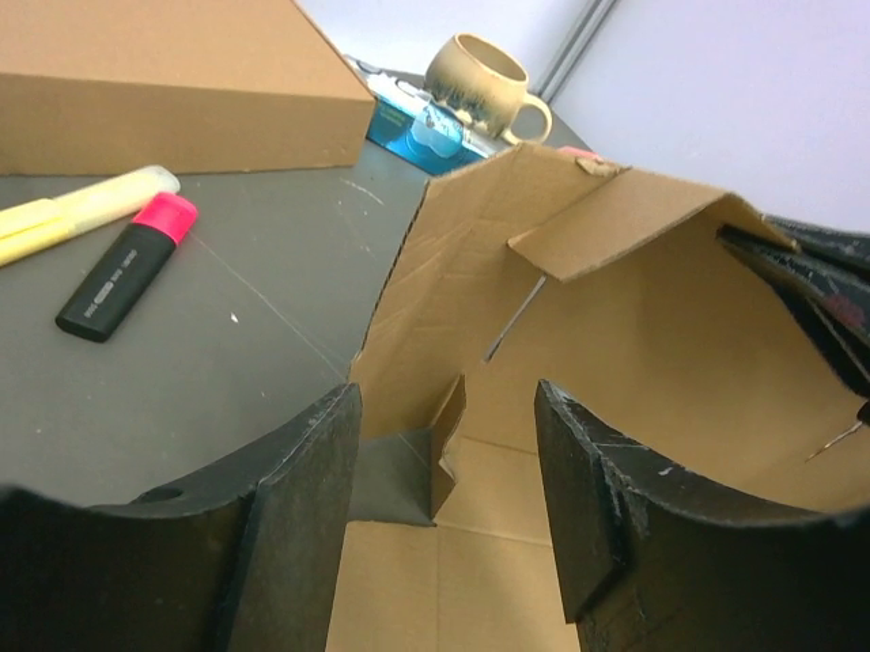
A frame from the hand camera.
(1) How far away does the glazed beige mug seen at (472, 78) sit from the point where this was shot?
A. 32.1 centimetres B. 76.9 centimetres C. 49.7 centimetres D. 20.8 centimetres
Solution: C. 49.7 centimetres
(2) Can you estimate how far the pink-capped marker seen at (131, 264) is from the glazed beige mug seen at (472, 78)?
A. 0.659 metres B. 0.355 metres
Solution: B. 0.355 metres
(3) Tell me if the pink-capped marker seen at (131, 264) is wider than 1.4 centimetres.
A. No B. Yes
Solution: B. Yes
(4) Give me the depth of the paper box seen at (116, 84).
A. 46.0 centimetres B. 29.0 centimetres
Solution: B. 29.0 centimetres
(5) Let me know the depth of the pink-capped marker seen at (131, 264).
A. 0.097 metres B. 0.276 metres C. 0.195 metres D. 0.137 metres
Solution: B. 0.276 metres
